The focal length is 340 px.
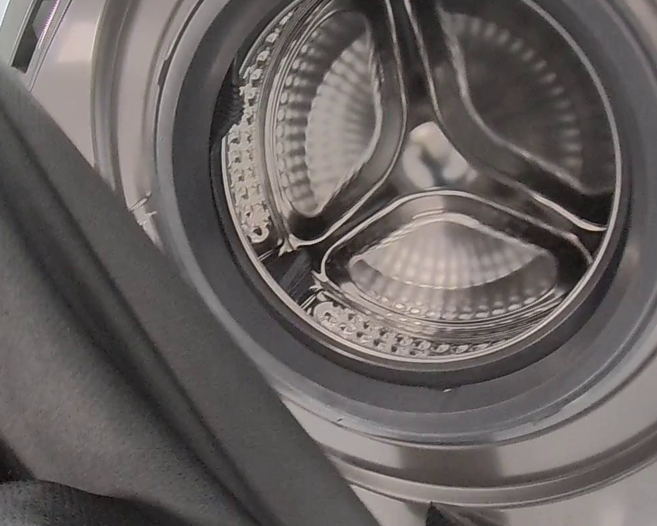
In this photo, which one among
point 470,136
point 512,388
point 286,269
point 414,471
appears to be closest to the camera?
point 512,388

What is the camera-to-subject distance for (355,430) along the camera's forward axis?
10.08 inches

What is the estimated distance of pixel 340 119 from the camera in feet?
1.560

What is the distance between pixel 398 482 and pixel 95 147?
387 mm

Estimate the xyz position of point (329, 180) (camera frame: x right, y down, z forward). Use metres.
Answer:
(0.004, -0.122, 0.514)

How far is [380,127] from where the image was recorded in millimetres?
440

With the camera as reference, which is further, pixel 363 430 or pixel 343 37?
pixel 343 37

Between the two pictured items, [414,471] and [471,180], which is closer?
[414,471]

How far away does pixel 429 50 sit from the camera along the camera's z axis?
393mm

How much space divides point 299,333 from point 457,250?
0.880ft

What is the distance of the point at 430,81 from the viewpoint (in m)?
0.399

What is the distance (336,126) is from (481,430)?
41.7cm

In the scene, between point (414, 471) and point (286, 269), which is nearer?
point (414, 471)

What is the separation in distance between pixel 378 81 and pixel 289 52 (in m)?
0.133

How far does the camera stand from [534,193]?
1.318 ft

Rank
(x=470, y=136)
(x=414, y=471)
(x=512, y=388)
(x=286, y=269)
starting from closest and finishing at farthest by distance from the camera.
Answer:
(x=512, y=388) → (x=414, y=471) → (x=470, y=136) → (x=286, y=269)

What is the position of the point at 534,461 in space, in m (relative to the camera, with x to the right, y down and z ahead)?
(0.146, 0.125, 0.195)

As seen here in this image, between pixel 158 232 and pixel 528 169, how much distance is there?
0.410m

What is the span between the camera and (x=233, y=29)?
0.198 metres

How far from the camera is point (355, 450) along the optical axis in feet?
0.879

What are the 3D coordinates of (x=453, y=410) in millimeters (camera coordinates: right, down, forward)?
(87, 95, 215)

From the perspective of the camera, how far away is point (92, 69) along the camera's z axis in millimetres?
220

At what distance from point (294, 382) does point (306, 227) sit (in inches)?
13.12
